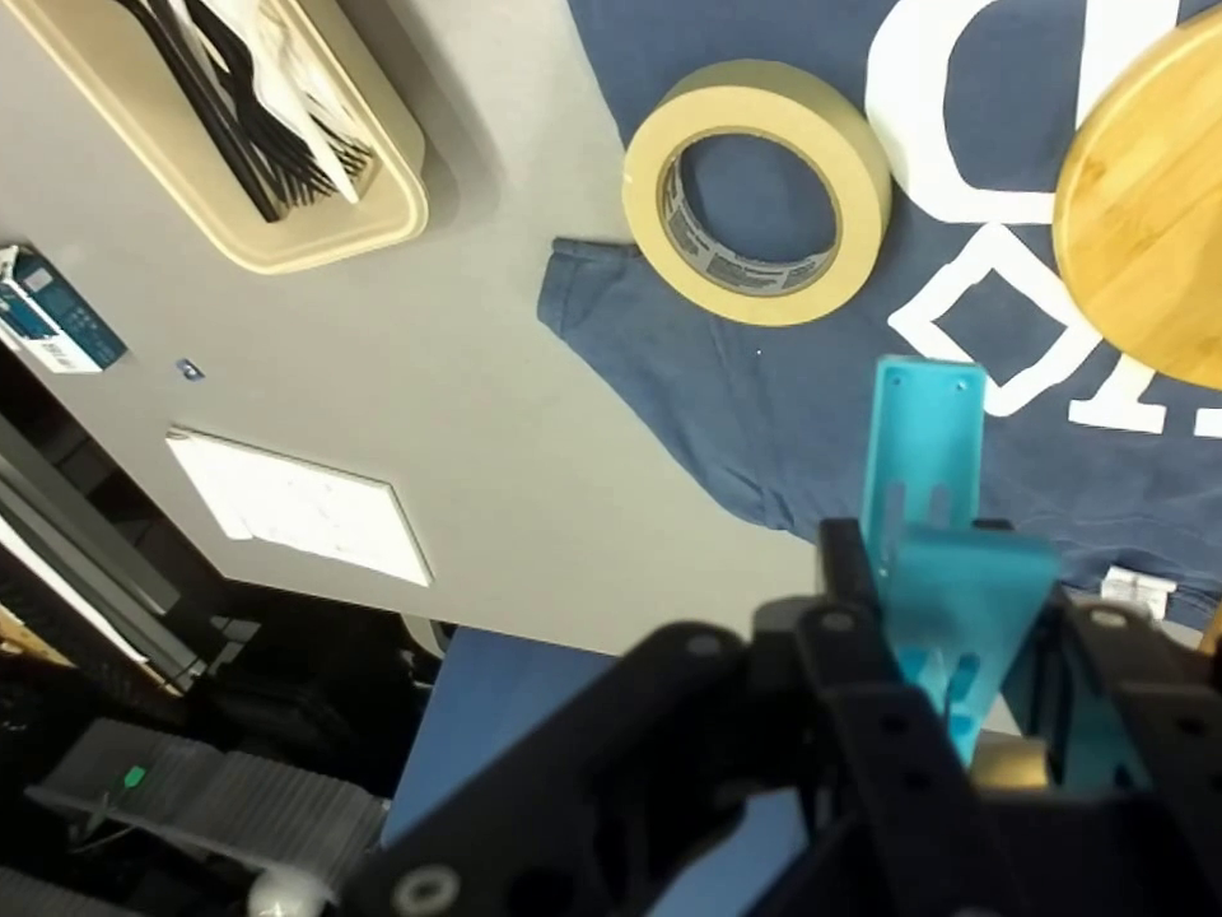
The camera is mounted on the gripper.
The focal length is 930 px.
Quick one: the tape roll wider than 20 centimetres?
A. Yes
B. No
B

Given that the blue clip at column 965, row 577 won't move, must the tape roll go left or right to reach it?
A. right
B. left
A

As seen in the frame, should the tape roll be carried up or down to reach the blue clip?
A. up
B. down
B

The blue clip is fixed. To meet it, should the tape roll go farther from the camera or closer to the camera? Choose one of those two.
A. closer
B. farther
A

